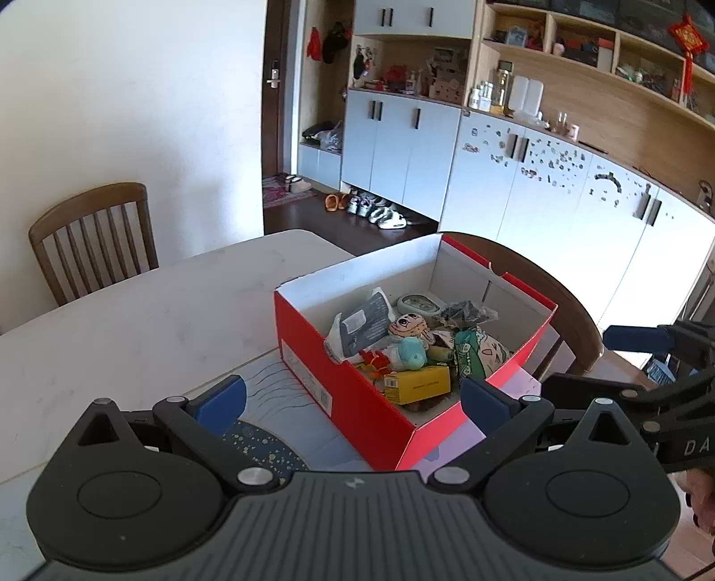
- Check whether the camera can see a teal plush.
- Yes
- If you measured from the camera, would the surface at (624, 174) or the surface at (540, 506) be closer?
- The surface at (540, 506)
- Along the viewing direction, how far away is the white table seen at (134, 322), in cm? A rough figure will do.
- 42 centimetres
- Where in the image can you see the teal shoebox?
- I'd need a view that shows the teal shoebox, and this one doesn't.
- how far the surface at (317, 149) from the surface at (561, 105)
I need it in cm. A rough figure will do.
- 201 centimetres
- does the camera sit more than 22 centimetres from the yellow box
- Yes
